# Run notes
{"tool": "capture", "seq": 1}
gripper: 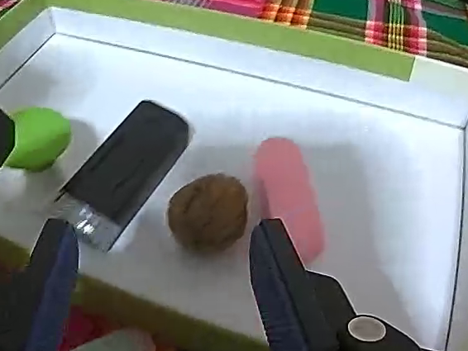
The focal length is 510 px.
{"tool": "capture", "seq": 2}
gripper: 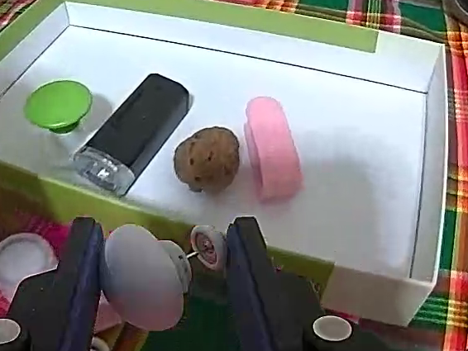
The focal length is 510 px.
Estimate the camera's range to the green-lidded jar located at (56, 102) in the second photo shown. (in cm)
The camera is 24.3 cm from the green-lidded jar located at (56, 102) in the second photo shown.
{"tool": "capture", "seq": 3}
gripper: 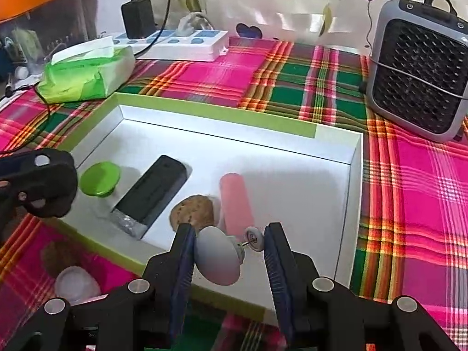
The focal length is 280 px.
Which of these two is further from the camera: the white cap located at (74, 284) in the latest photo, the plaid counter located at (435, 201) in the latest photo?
The plaid counter is more distant.
